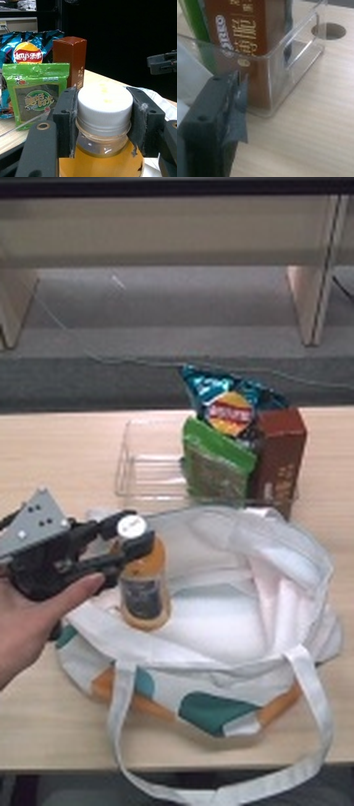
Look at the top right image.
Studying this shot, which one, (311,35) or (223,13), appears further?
(311,35)

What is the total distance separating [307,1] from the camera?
1.212 ft

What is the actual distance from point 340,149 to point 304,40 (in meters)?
0.134

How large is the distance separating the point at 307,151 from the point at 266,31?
114 millimetres

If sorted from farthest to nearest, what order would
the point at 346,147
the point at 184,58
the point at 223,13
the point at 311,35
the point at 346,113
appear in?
the point at 311,35 → the point at 346,113 → the point at 346,147 → the point at 223,13 → the point at 184,58

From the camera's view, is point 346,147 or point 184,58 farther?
point 346,147

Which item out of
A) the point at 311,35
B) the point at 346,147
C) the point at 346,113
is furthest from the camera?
the point at 311,35

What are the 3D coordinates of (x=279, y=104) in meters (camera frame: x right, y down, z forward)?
(0.016, 0.016, 0.316)

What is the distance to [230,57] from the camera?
274 millimetres

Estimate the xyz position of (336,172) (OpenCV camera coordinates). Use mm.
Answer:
(60, 71, 256)

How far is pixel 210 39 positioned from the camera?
0.900 feet

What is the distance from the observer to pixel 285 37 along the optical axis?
0.276 meters

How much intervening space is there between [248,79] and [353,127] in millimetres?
112

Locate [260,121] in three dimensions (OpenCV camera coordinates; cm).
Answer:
(-0.5, 3.3, 30.7)

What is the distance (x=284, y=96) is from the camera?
12.61 inches

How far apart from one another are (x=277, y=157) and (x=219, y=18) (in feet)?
0.432

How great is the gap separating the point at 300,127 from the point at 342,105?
54 millimetres

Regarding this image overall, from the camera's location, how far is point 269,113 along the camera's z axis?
304mm

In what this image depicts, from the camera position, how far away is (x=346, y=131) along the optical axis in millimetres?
287

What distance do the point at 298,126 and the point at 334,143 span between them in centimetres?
3.9

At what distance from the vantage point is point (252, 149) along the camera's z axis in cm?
28.0

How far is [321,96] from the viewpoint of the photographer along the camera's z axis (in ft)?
1.079

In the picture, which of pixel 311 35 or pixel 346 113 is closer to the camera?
pixel 346 113
